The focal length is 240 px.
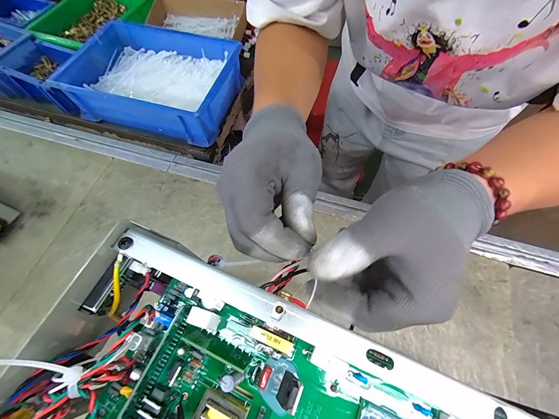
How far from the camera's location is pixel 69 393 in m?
0.117

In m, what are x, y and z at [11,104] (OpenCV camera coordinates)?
(-0.578, -0.226, 0.524)

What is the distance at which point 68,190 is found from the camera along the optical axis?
44.1 cm

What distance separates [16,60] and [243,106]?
466 millimetres

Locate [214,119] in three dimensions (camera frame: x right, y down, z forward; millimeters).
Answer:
(-120, -168, 453)

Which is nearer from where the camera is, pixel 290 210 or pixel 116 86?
pixel 290 210

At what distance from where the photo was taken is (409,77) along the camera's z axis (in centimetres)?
29.6

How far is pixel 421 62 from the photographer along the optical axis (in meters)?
0.260

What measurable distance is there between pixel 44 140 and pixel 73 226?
219 mm

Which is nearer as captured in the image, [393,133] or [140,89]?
[140,89]

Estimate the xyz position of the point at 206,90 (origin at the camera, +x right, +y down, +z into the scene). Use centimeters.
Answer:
(-14.6, -23.7, 48.3)

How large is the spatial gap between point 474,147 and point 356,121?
0.243 meters

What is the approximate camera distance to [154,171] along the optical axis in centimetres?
45.3

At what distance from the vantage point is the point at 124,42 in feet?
1.670

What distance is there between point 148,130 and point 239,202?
41.3 centimetres

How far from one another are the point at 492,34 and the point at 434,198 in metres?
0.160

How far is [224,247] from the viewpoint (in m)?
0.387

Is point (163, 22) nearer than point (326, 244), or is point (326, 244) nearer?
point (326, 244)

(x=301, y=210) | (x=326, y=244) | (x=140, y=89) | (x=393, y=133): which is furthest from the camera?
(x=393, y=133)

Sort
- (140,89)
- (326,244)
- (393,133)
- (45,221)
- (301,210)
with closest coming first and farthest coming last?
(326,244)
(301,210)
(45,221)
(140,89)
(393,133)

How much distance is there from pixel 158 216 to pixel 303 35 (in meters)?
0.342

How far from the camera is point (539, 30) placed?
188 mm

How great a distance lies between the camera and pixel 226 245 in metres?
0.388
